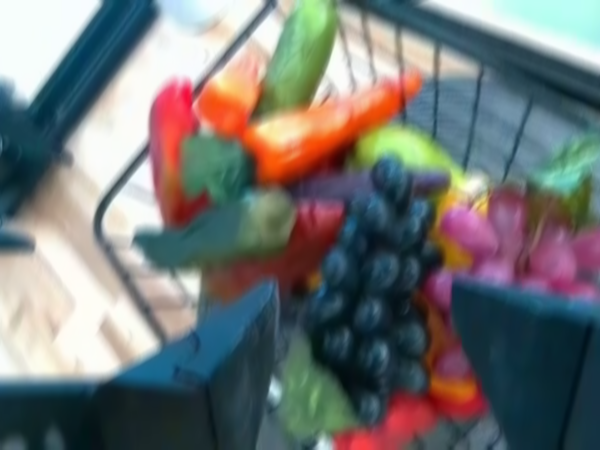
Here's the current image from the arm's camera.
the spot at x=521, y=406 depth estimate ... 0.072 metres
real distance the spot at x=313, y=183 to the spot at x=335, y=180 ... 0.016 metres
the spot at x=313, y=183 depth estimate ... 0.250 metres
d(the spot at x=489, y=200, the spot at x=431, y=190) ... 0.055 metres
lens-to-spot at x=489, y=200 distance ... 0.176 metres
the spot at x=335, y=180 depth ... 0.241 metres
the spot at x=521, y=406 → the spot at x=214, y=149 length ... 0.200 metres
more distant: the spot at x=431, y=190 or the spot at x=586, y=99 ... The spot at x=586, y=99
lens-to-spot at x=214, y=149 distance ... 0.234 metres
